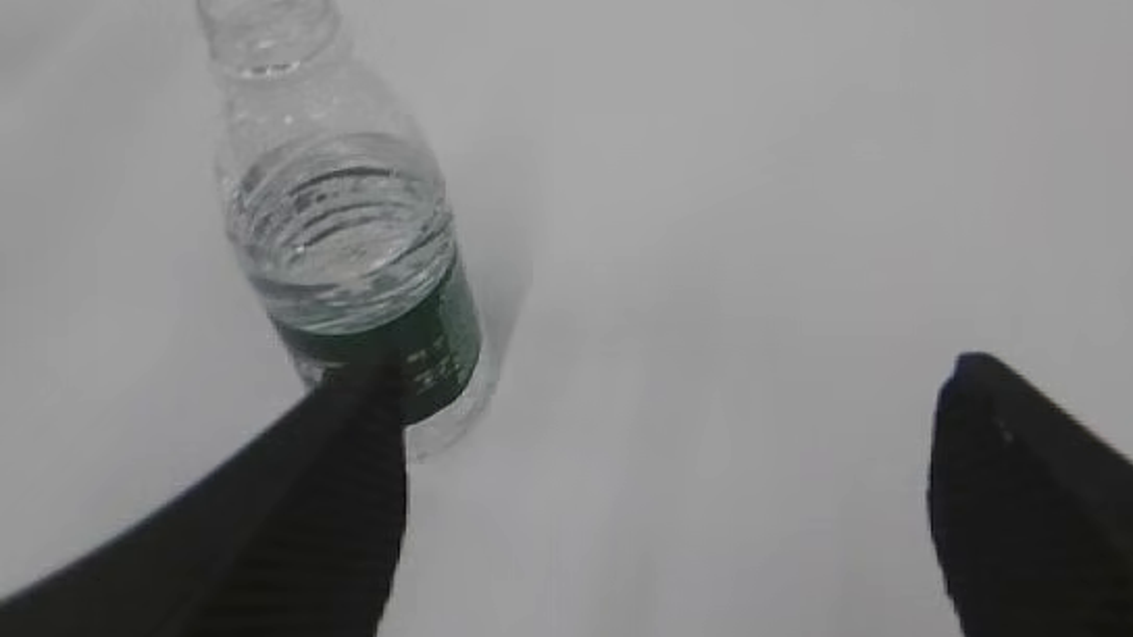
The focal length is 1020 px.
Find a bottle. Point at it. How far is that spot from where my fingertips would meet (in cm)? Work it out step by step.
Where the fingertips would meet: at (661, 390), depth ≈ 12.1 cm
Bottle: at (344, 238), depth ≈ 27.0 cm
Ahead = object depth - fingertip depth = 27.0 - 12.1 = 14.9 cm
Right of the fingertips ≈ -8.5 cm
Down from the fingertips ≈ -0.9 cm
Total distance = √(ahead² + right² + down²) = √(14.9² + (-8.5)² + (-0.9)²) = 17.2 cm
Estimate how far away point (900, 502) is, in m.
0.327
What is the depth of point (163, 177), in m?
0.429
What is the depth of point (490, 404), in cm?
35.5
